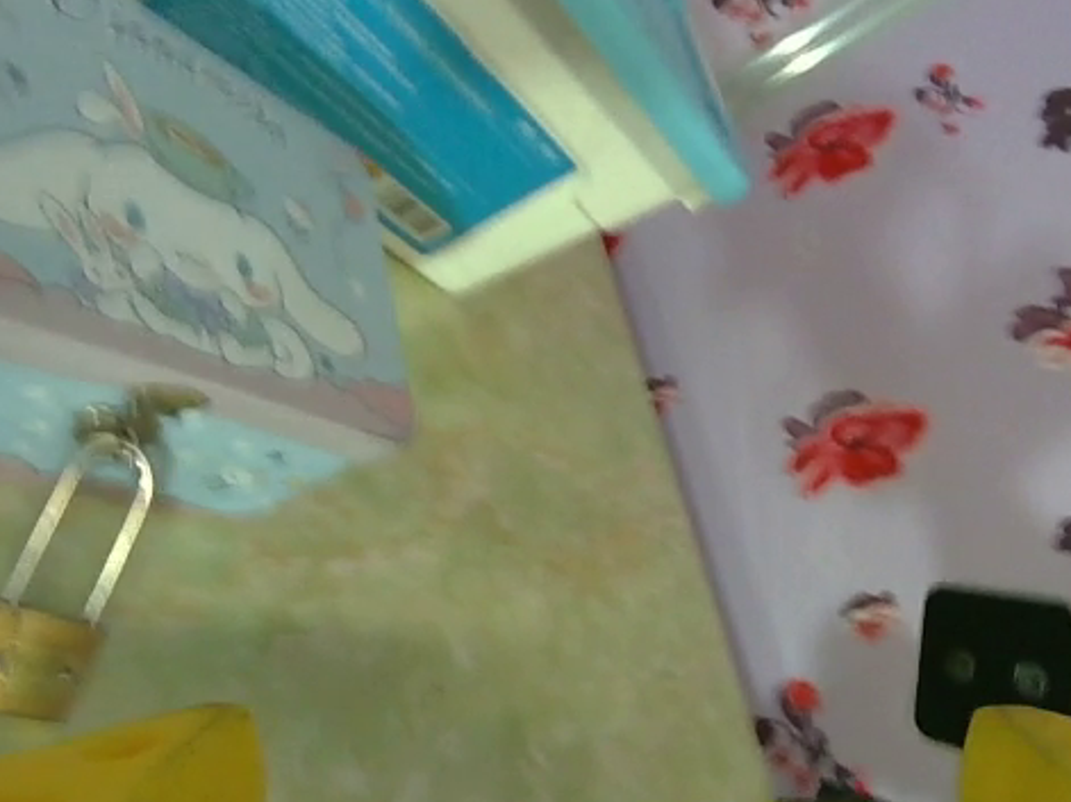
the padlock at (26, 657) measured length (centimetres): 7.1
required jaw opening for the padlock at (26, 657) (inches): 1.0
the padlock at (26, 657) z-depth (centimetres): 21.7
